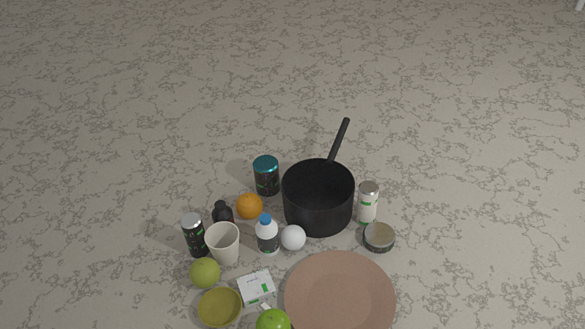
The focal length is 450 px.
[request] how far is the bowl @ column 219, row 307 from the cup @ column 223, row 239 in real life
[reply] Approximately 18.3cm.
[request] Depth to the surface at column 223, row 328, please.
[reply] Approximately 105.6cm.
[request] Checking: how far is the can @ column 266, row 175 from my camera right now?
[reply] Approximately 128.2cm.
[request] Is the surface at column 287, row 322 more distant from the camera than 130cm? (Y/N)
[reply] N.
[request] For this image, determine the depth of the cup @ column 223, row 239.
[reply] Approximately 120.2cm.
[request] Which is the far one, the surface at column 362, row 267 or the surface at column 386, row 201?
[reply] The surface at column 386, row 201.
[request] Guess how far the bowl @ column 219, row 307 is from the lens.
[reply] Approximately 109.1cm.
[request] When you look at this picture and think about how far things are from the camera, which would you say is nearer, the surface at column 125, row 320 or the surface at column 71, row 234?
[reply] The surface at column 125, row 320.
